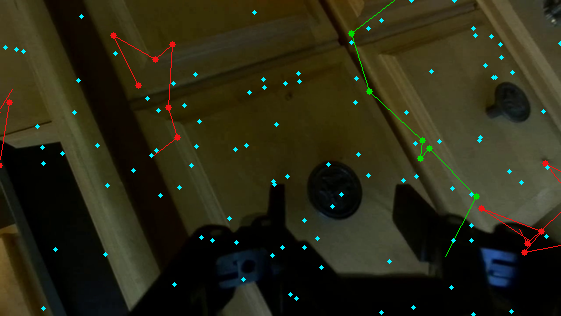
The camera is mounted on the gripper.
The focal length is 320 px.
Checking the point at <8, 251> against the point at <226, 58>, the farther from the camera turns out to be the point at <8, 251>.
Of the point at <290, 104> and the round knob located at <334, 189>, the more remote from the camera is the point at <290, 104>.
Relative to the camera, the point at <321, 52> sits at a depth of 21.1 centimetres.
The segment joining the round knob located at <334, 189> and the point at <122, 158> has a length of 10.5 centimetres.
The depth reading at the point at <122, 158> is 15.4 centimetres.
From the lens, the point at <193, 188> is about 16.1 centimetres away.
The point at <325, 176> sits 16.5 centimetres from the camera.
